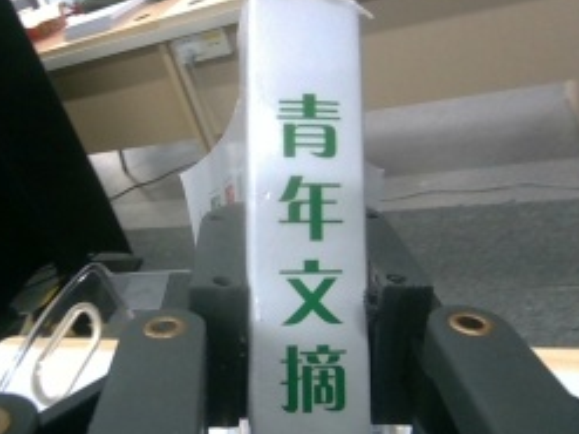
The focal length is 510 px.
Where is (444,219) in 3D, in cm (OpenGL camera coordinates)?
(46.4, -0.7, -159.2)

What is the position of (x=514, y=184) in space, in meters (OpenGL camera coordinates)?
(0.692, 0.102, -1.642)

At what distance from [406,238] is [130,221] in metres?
1.121

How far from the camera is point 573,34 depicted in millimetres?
1306

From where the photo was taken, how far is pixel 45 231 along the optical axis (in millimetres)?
1546

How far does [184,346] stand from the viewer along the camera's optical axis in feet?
0.215

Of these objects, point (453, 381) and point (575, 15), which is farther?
point (575, 15)

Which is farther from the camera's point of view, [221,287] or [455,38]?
[455,38]

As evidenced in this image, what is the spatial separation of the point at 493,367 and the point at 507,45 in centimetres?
146.1

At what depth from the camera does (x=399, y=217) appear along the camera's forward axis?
165.1cm

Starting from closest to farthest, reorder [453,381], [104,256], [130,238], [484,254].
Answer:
1. [453,381]
2. [484,254]
3. [104,256]
4. [130,238]

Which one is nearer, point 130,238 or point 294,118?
point 294,118

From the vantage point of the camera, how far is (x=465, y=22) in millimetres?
1326

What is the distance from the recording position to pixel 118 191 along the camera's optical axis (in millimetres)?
2309

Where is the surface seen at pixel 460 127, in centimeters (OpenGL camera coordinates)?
(64.0, 33.6, -198.0)

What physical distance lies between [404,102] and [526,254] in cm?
52.9

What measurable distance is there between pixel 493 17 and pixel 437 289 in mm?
700

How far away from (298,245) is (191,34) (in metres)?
1.536

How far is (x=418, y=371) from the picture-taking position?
0.257 feet

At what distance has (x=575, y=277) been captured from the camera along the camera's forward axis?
1.296m

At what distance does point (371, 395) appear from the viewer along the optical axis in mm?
83

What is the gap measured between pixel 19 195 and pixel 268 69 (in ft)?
5.274

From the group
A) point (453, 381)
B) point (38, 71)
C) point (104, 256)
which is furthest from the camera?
point (104, 256)
